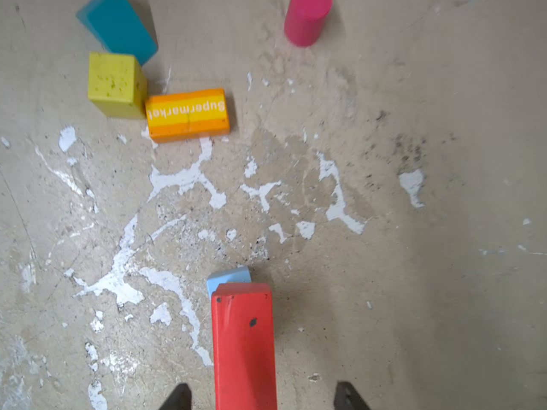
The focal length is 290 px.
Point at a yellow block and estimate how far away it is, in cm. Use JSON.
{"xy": [119, 86], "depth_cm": 19.2}
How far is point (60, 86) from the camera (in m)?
0.216
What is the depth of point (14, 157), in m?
0.211
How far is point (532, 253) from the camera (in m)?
0.254
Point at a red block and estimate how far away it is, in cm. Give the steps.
Pixel: (241, 301)
Opposite edges: (214, 357), (274, 354)
Apparent size = sqrt((274 - 214)^2 + (357 - 354)^2) = 60 px
Actual size ≈ 2.8 cm
Distance = focal length * actual size / apparent size = 290 * 2.8 / 60 = 13.5 cm
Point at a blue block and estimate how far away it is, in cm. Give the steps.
Pixel: (110, 18)
Opposite edges: (102, 44), (137, 15)
Apparent size = sqrt((137 - 102)^2 + (44 - 15)^2) = 45 px
Actual size ≈ 3.1 cm
Distance = focal length * actual size / apparent size = 290 * 3.1 / 45 = 20.0 cm
